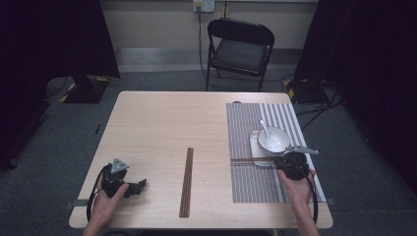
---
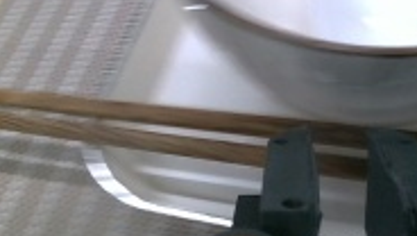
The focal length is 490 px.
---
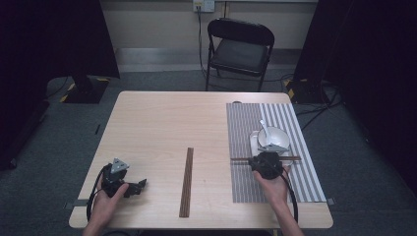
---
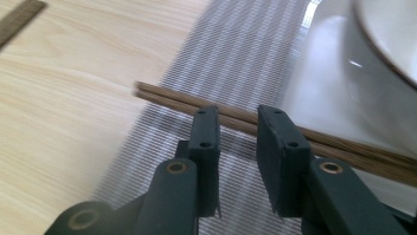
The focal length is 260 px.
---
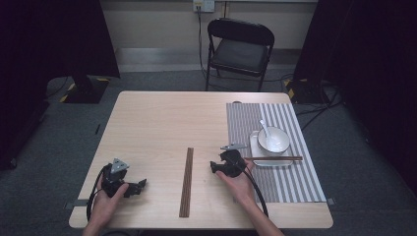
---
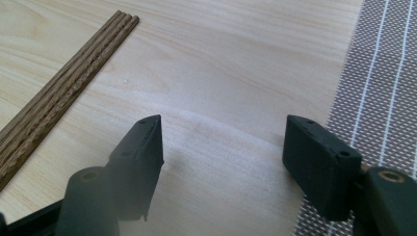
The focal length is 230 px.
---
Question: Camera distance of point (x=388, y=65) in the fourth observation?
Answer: I'd estimate 8.8 cm.

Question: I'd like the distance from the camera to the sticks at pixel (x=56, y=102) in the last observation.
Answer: 13.2 cm, roughly.

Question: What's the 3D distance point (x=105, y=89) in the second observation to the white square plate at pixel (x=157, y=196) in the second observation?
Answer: Close to 4.9 cm.

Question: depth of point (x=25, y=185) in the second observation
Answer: Point (x=25, y=185) in the second observation sits about 17.2 cm away.

